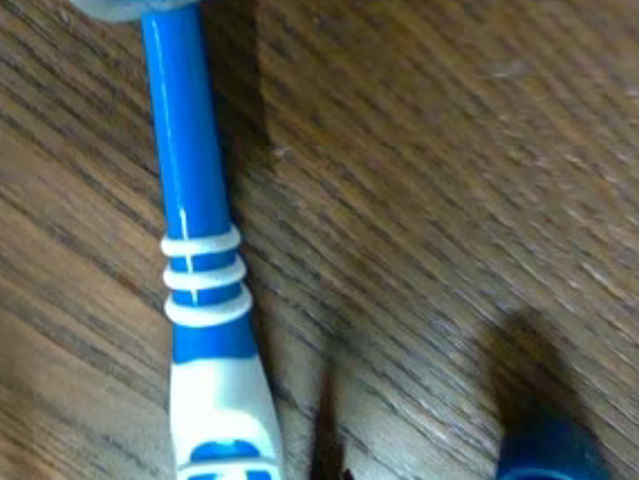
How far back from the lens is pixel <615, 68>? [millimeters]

around 85 mm

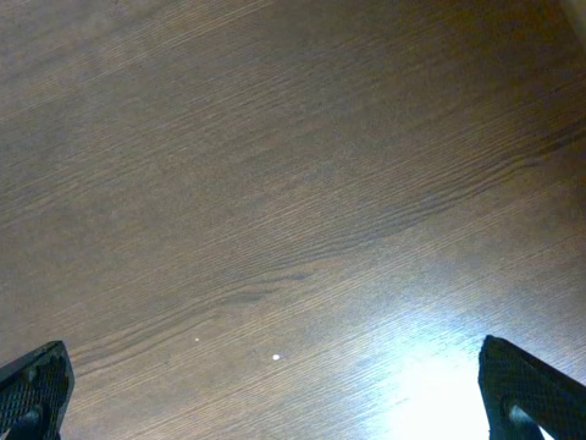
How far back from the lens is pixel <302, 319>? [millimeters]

around 396 mm

